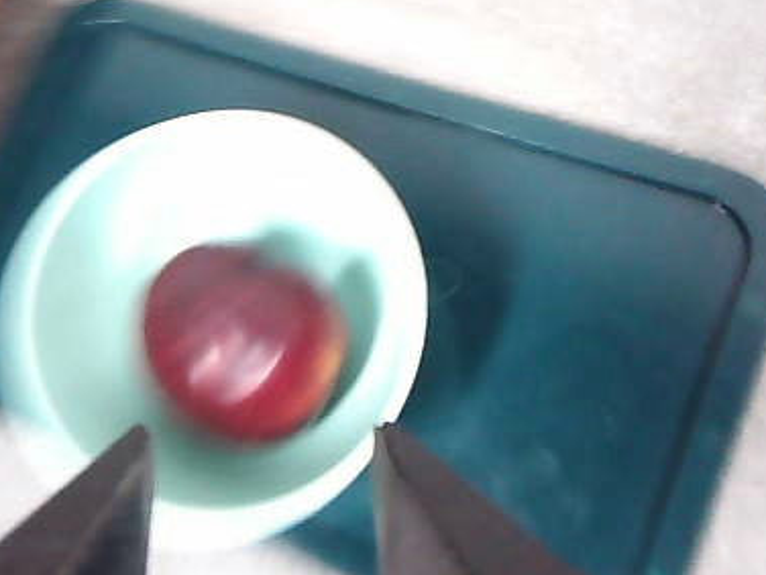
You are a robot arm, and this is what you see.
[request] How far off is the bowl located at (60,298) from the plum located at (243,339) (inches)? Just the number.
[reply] 2.6
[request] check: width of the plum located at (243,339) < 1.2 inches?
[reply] no
